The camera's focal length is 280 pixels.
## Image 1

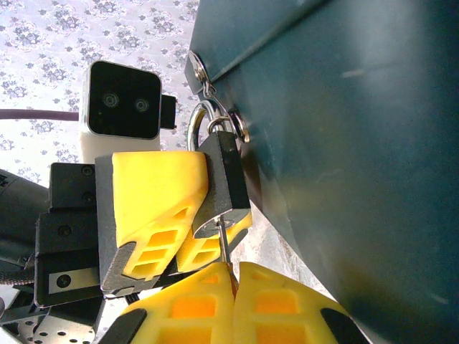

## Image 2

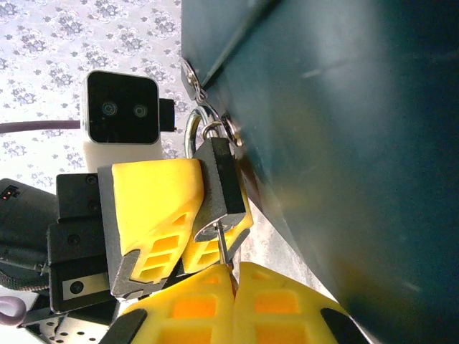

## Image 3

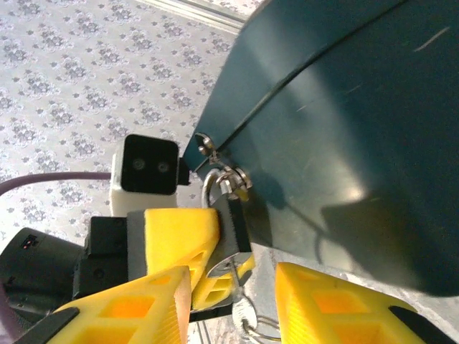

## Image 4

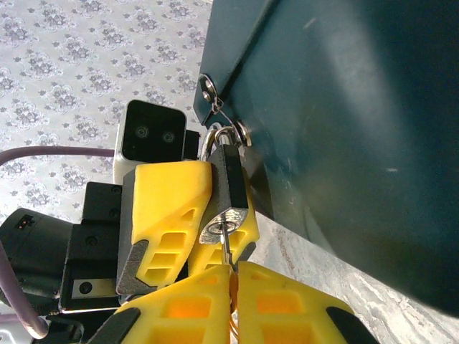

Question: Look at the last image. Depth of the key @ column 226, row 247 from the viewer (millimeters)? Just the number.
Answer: 108

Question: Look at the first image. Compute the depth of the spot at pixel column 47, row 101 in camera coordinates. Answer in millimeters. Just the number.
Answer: 602

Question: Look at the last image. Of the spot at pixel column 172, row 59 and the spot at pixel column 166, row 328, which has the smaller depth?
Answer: spot at pixel column 166, row 328

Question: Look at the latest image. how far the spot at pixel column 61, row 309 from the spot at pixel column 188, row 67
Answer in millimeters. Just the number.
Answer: 646

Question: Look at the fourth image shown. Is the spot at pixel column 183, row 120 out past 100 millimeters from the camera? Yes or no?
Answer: yes

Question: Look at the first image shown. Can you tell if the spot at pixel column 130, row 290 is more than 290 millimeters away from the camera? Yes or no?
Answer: no

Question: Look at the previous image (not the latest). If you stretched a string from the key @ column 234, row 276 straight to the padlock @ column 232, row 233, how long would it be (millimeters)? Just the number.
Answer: 33

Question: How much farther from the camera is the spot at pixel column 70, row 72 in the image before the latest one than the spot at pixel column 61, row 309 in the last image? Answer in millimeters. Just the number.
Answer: 521

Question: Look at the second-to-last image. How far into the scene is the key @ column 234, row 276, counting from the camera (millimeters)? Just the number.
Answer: 136

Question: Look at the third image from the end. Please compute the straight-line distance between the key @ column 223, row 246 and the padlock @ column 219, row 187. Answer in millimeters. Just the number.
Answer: 26

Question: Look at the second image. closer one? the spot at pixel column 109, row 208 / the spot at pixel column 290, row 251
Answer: spot at pixel column 109, row 208

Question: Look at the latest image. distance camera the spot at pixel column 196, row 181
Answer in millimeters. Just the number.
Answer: 106

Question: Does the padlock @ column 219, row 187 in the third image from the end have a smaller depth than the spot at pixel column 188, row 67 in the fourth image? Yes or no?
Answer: yes

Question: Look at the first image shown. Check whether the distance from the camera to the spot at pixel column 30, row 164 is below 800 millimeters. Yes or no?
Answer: yes

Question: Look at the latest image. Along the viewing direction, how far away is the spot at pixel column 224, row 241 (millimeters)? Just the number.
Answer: 109

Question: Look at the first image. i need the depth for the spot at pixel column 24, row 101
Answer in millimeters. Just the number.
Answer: 593

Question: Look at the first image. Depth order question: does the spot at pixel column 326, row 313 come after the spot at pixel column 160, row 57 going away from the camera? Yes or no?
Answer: no

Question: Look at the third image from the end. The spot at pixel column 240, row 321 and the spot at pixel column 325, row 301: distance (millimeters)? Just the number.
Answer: 22

